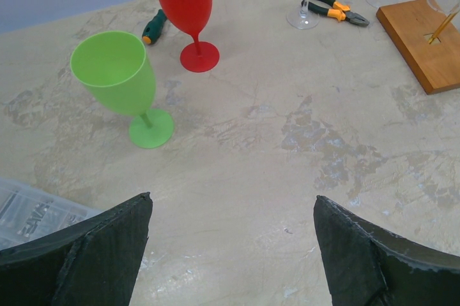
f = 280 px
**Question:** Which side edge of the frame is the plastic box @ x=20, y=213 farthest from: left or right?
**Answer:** right

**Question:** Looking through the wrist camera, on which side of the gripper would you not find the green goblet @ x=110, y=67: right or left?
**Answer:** right

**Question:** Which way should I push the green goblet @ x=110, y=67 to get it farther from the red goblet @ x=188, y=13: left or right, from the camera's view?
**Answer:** left

